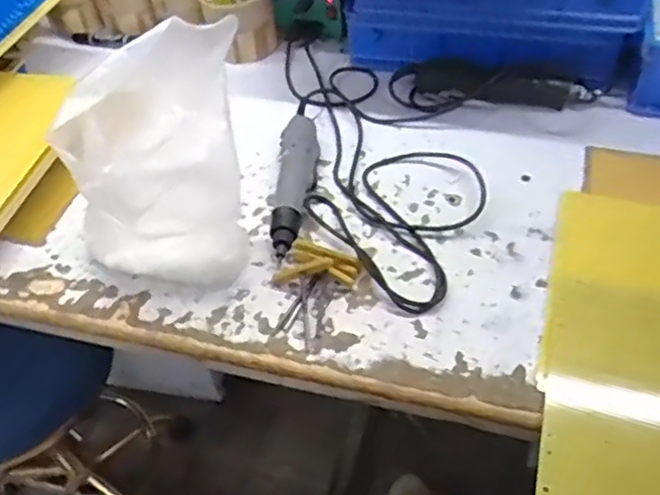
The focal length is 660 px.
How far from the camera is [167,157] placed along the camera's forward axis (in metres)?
0.57

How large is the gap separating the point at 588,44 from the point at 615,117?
0.297 feet

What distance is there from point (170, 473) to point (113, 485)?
105 mm

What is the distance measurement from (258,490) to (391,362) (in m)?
0.81

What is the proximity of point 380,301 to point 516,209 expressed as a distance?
201mm

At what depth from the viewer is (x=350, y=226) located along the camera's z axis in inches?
27.96

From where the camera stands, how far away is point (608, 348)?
23.26 inches

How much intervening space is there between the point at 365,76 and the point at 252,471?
2.673ft

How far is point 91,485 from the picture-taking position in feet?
3.95

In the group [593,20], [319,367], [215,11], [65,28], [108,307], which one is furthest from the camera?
[65,28]

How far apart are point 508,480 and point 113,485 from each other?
2.405 feet

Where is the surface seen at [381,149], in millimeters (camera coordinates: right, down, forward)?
(61, -116, 772)

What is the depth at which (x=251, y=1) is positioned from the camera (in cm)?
82.2

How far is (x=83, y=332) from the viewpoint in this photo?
0.67m

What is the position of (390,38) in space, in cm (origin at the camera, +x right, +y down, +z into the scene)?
(7.7, -26.6, 83.4)

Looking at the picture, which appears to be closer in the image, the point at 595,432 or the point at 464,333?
the point at 595,432

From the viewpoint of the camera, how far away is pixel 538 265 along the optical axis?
2.159 ft

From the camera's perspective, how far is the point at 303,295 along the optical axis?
644 mm

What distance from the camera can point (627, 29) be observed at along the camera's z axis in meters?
0.76

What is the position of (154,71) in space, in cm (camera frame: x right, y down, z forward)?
(-14.8, -14.8, 55.3)

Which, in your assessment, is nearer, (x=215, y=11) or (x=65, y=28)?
(x=215, y=11)

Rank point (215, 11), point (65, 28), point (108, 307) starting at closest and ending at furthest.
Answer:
1. point (108, 307)
2. point (215, 11)
3. point (65, 28)

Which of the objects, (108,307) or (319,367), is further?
(108,307)
